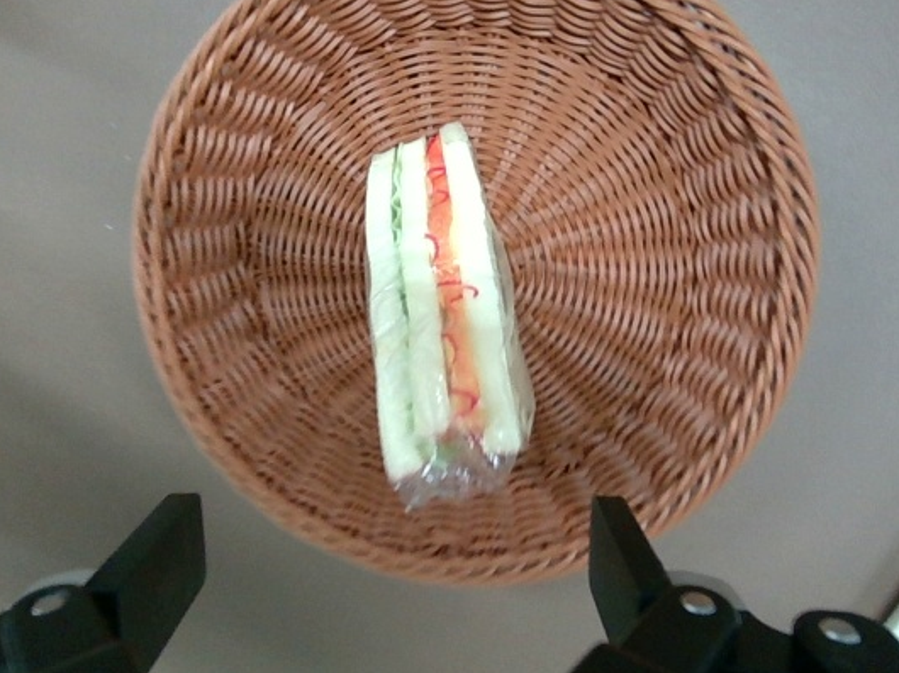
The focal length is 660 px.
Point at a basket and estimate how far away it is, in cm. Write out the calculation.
Position in the image: (674, 134)
Opposite edges: (165, 381), (785, 107)
Apparent span = sqrt((785 - 165)**2 + (381 - 107)**2) = 678 px
Real span ~ 29.3 cm
Distance = focal length * real span / apparent span = 660 * 29.3 / 678 = 28.5 cm
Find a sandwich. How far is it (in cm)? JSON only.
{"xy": [441, 314], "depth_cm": 24.2}
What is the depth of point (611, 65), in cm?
29.6
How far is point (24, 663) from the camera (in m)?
0.091
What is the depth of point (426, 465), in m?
0.220
